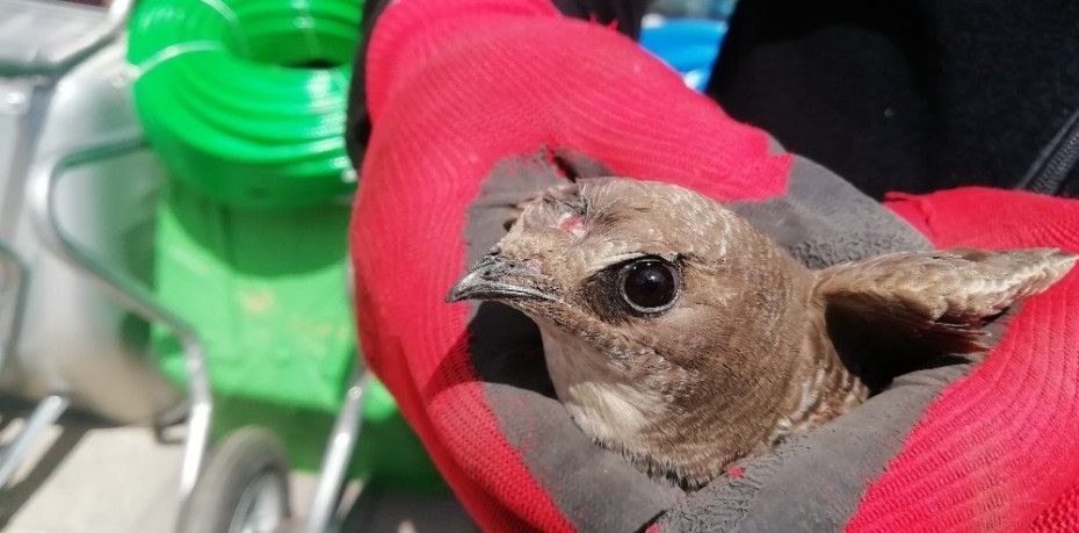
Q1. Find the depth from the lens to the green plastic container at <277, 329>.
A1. About 49 inches.

